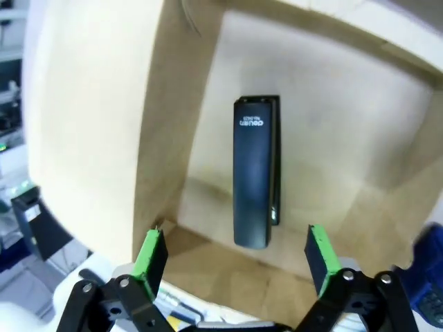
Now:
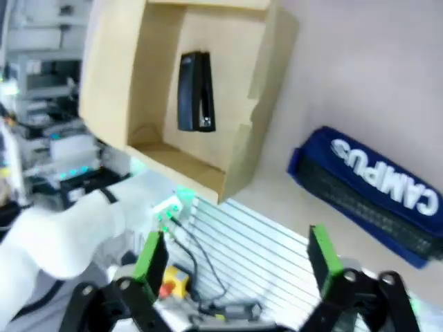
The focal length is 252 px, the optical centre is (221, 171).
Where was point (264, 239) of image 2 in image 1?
hidden
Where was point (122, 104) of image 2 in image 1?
[117, 202]
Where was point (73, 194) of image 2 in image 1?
[29, 212]
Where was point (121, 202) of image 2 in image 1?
hidden
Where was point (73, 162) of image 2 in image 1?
[23, 175]
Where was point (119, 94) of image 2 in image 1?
[108, 183]
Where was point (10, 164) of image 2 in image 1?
out of view
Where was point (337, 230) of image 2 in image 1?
hidden
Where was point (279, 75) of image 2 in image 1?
[413, 163]
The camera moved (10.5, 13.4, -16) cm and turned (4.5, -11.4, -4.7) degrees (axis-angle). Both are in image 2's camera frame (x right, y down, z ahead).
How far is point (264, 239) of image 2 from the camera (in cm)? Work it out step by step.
In image 1: hidden, so can't triangulate
Estimated depth ≈ 55.9 cm
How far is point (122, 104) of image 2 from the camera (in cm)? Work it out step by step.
In image 1: (117, 202)
Lens distortion: too large to triangulate
Estimated depth ≈ 35.1 cm
